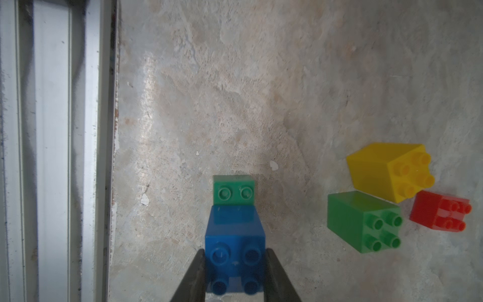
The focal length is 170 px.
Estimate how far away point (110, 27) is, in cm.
11.9
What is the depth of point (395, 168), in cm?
12.3
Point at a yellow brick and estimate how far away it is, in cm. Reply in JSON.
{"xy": [388, 167], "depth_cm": 12.3}
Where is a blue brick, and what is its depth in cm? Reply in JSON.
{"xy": [235, 234], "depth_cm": 8.7}
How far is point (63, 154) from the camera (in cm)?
12.4
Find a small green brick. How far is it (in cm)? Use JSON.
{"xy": [364, 219], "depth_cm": 12.7}
